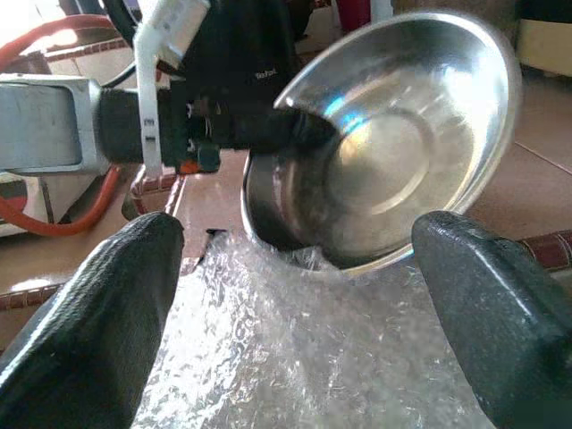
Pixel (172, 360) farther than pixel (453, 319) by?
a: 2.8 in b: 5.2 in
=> a
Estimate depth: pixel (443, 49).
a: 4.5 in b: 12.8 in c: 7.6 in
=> c
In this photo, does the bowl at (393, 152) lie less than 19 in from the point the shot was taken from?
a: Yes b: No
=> a
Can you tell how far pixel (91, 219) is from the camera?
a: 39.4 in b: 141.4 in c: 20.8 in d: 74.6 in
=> c
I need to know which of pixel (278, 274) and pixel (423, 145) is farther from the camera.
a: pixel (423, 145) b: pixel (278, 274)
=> a
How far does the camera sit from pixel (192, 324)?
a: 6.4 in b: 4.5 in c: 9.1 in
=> a
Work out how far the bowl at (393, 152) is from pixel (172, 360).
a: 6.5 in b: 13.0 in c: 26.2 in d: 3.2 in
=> a
